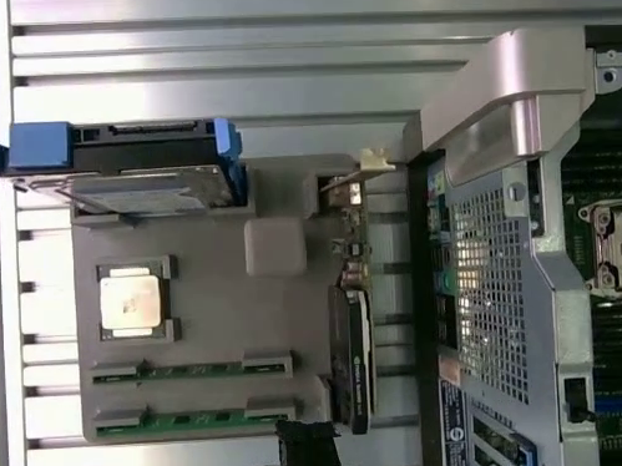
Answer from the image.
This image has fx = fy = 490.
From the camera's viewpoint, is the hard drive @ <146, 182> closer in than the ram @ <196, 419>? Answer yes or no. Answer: yes
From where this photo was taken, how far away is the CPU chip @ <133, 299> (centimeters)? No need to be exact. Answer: 35
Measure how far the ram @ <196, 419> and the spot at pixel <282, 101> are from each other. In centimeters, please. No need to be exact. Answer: 25
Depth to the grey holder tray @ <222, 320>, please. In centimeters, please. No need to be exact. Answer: 36
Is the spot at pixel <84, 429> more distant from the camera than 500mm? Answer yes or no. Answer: no
